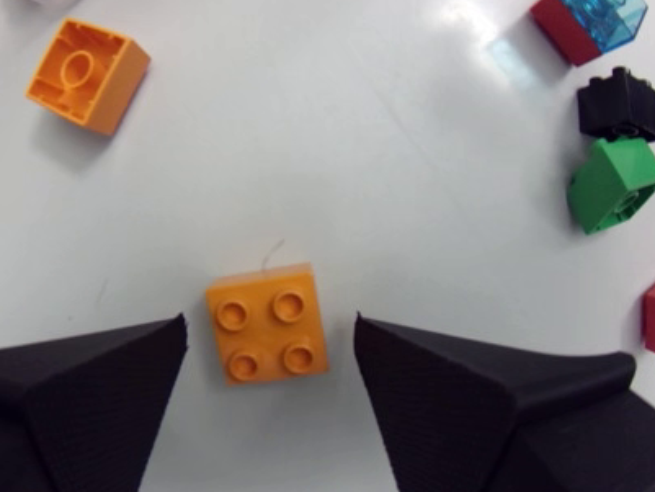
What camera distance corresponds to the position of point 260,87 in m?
0.114

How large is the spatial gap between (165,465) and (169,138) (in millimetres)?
133

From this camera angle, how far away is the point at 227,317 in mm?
101

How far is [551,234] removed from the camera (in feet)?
0.420

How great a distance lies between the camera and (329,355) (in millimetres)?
126

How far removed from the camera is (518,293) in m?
0.129

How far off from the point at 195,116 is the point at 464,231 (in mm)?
101

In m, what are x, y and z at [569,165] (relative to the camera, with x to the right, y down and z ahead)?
(0.100, -0.030, 0.126)

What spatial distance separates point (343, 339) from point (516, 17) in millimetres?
146

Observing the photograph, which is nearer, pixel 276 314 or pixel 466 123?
pixel 276 314

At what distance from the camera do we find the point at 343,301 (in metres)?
0.124

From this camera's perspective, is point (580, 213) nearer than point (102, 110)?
No

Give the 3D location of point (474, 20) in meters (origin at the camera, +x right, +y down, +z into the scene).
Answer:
(0.061, -0.085, 0.117)

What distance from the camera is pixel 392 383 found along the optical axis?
91 millimetres

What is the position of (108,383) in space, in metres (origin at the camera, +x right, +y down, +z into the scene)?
(-0.047, 0.031, 0.067)

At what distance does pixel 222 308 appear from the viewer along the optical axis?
0.327 ft

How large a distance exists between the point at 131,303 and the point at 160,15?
108 mm

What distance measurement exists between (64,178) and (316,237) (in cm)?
9.7

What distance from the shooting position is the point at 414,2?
0.376ft

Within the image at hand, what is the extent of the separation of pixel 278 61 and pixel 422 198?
0.220 feet
